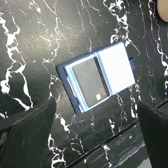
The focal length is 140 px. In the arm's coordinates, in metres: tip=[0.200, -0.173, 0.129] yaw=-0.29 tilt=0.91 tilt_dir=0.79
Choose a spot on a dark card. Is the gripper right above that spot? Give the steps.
Dark card: at (91, 82)
Going straight down, the gripper lands at: (64, 89)
Error right in the image ≈ 0.049 m
Error up in the image ≈ 0.013 m
Image right, in the arm's axes = (cos(yaw), sin(yaw)) = (cos(-0.29), sin(-0.29)) = (0.958, -0.286)
Image up, in the arm's axes = (-sin(yaw), cos(yaw)) = (0.286, 0.958)
Move = error right × image right + error up × image up = 0.049 × (0.958, -0.286) + 0.013 × (0.286, 0.958) = (0.051, -0.002) m
New position = tip + move = (0.200, -0.173) + (0.051, -0.002) = (0.251, -0.175) m
Distance to move = √(0.051² + (-0.002)²) = 0.051 m
Lined up (within 0.02 m)? 0.051 ≥ 0.02, so no
